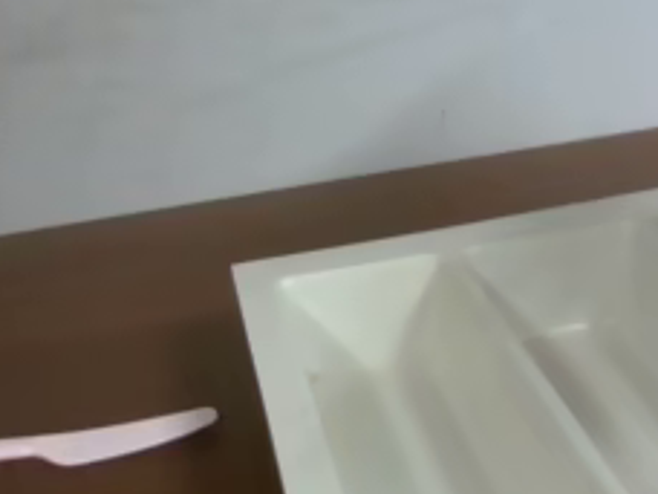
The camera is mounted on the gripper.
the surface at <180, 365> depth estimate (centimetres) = 44.8
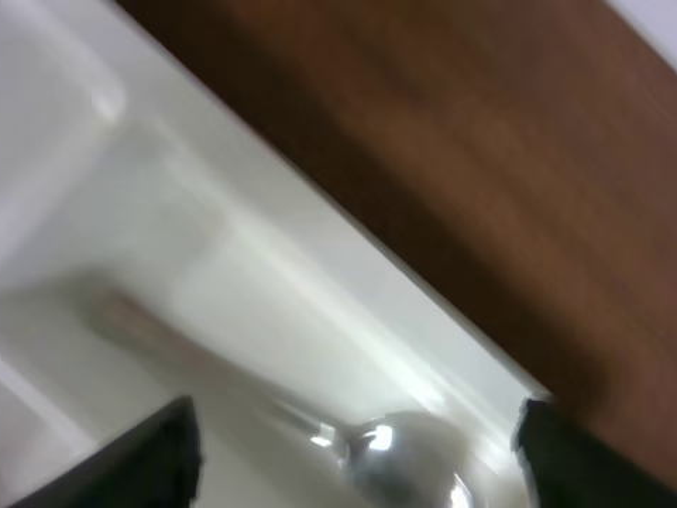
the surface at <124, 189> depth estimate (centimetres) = 21.2
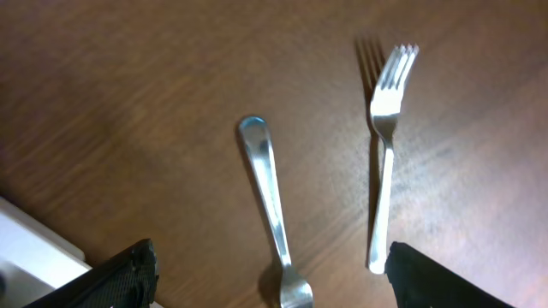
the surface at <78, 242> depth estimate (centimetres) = 18.1
